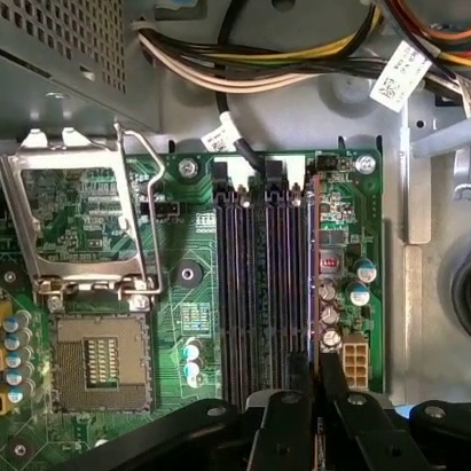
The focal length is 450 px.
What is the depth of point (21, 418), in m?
0.192
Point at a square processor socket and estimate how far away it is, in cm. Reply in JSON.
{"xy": [100, 352], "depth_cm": 18.9}
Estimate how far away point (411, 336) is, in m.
0.202
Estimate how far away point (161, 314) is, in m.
0.189
